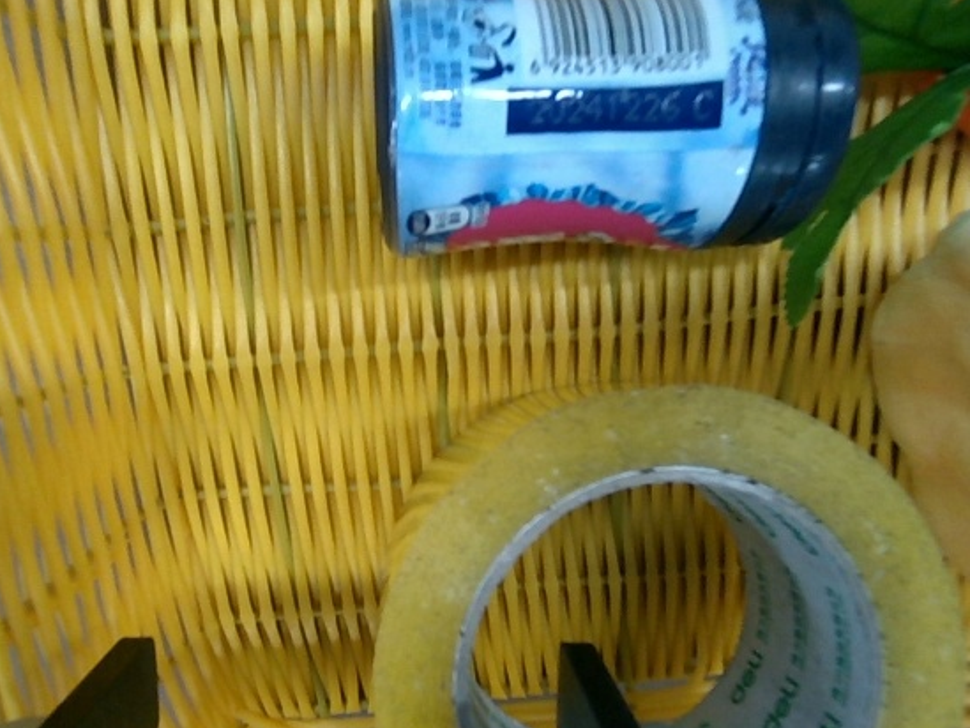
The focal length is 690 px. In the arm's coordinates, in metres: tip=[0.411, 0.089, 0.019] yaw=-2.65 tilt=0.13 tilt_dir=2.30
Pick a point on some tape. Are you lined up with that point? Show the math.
Tape: at (841, 679)
Spot straight below the gripper: (365, 612)
Offset right in the picture ~ 0.098 m
Offset up in the picture ~ 0.010 m, after correcting for the viewing angle (in raw pixels, the point is below the landing spot)
Picture right, in the arm's axes = (cos(yaw), sin(yaw)) = (cos(-2.65), sin(-2.65)) = (-0.882, -0.472)
Picture up, in the arm's axes = (-sin(yaw), cos(yaw)) = (0.472, -0.882)
Move = offset right * picture right + offset up * picture up = 0.098 * (-0.882, -0.472) + 0.010 * (0.472, -0.882) = (-0.082, -0.055) m
Goal = tip + move = (0.411, 0.089) + (-0.082, -0.055) = (0.329, 0.034) m
Length of the move = sqrt((-0.082)**2 + (-0.055)**2) = 0.099 m
Lined up (within 0.02 m)? 0.099 >= 0.02, so no
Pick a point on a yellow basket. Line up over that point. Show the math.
Yellow basket: at (151, 387)
Spot straight below the gripper: (365, 612)
Offset right in the picture ~ -0.049 m
Offset up in the picture ~ 0.064 m
Picture right, in the arm's axes = (cos(yaw), sin(yaw)) = (cos(-2.65), sin(-2.65)) = (-0.882, -0.472)
Picture up, in the arm's axes = (-sin(yaw), cos(yaw)) = (0.472, -0.882)
Move = offset right * picture right + offset up * picture up = -0.049 * (-0.882, -0.472) + 0.064 * (0.472, -0.882) = (0.073, -0.033) m
Goal = tip + move = (0.411, 0.089) + (0.073, -0.033) = (0.484, 0.056) m
Length of the move = sqrt(0.073**2 + (-0.033)**2) = 0.080 m
Lined up before moving (within 0.02 m)? 0.080 >= 0.02, so no
